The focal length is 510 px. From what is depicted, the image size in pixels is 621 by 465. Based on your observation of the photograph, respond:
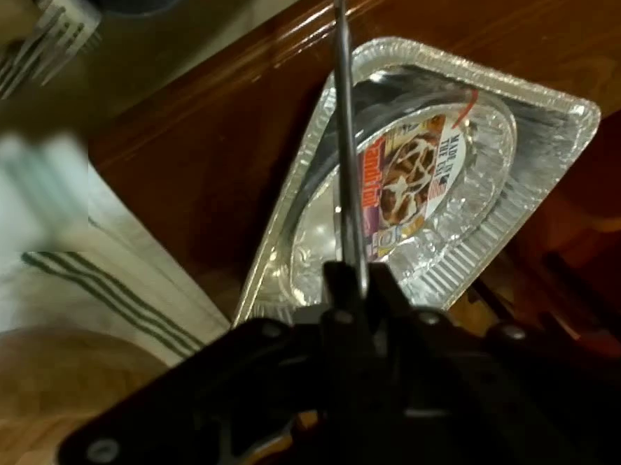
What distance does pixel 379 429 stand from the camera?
3.24 inches

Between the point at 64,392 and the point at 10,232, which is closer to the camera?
the point at 64,392

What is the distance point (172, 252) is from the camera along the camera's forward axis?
0.444 meters

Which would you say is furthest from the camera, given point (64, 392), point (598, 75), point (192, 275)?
point (598, 75)

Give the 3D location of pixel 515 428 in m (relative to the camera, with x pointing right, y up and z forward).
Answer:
(0.033, -0.031, 0.085)

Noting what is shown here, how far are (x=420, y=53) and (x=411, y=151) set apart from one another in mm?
91

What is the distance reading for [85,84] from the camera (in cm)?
46.8

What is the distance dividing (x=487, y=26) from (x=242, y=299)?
0.290 metres

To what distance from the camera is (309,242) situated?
41.2 cm

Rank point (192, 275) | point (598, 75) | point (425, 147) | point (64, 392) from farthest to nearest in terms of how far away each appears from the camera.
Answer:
point (598, 75) > point (192, 275) > point (425, 147) > point (64, 392)

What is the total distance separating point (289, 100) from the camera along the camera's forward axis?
39.0 cm

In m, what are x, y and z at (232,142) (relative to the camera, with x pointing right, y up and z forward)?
(-0.061, 0.070, 0.397)

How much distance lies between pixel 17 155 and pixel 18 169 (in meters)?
0.011

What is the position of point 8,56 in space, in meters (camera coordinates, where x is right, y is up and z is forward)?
(-0.262, 0.153, 0.424)

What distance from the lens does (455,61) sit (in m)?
0.342

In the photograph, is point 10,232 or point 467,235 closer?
point 10,232

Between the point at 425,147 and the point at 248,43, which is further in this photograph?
the point at 425,147

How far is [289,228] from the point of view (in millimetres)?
385

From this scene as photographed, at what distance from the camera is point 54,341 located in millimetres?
360

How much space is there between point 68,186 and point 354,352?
1.061 feet

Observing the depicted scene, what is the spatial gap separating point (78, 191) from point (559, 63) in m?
0.421

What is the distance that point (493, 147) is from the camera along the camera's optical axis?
44.3cm

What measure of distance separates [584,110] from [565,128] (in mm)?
23
